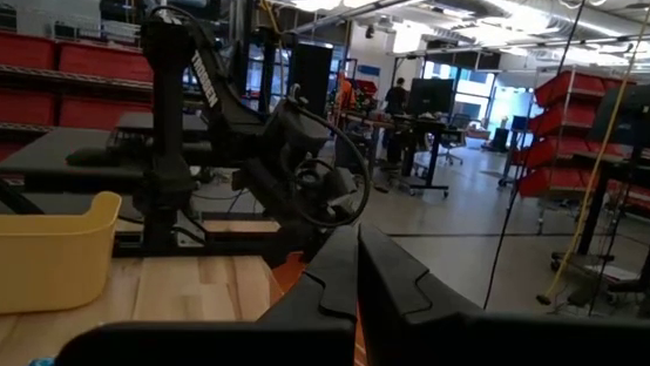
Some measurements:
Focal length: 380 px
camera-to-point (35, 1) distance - 3.90 m.
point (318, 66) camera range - 3.51 m.
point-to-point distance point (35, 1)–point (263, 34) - 4.15 m.
